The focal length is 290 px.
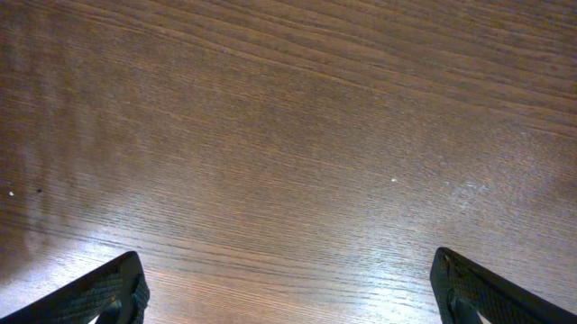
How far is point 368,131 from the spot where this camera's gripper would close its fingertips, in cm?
11.9

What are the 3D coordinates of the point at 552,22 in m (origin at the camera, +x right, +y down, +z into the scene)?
(0.147, -0.078, 0.162)

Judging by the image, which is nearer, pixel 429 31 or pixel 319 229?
pixel 429 31

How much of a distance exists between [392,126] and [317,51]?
0.217 ft

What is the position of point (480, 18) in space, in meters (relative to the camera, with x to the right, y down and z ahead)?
(0.107, -0.081, 0.163)

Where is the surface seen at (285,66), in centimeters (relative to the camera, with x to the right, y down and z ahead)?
(-0.2, -5.9, 17.7)

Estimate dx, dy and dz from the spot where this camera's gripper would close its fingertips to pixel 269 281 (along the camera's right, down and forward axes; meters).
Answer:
(-0.015, 0.061, 0.137)

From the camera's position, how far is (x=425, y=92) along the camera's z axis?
0.584ft

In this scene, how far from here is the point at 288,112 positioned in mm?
187

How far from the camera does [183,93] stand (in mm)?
186

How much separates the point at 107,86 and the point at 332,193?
164 millimetres

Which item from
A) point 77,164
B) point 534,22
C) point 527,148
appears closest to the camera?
point 534,22

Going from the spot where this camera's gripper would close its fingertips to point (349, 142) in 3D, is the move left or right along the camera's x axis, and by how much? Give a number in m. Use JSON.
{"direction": "right", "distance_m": 0.040}

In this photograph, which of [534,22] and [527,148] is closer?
[534,22]

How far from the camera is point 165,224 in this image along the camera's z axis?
0.22 meters

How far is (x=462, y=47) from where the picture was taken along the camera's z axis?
16.9 cm

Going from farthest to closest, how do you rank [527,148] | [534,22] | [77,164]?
[77,164] > [527,148] > [534,22]

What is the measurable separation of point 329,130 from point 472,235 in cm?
13.1

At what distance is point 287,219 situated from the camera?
213mm

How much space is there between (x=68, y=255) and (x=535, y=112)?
352mm

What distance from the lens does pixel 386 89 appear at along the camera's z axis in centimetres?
17.9

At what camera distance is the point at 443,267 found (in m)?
0.09

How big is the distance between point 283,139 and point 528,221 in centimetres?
18.2

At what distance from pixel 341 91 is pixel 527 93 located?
11.2 centimetres

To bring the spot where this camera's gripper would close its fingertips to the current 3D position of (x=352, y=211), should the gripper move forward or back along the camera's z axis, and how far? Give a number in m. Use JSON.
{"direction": "forward", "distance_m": 0.113}

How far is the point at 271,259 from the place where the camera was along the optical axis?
22.5 cm
